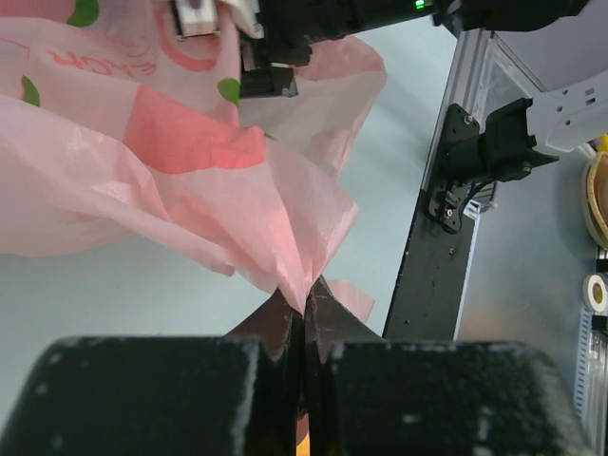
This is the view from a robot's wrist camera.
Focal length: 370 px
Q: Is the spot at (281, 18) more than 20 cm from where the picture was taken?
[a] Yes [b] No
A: a
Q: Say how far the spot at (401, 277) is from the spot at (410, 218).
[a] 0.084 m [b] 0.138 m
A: a
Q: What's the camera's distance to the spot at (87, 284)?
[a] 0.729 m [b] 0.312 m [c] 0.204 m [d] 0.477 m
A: b
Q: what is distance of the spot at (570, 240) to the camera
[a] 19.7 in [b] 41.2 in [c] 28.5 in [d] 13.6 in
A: c
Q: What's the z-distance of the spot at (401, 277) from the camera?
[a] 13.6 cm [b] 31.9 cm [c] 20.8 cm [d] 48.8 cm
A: d
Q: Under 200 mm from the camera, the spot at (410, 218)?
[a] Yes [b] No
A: b
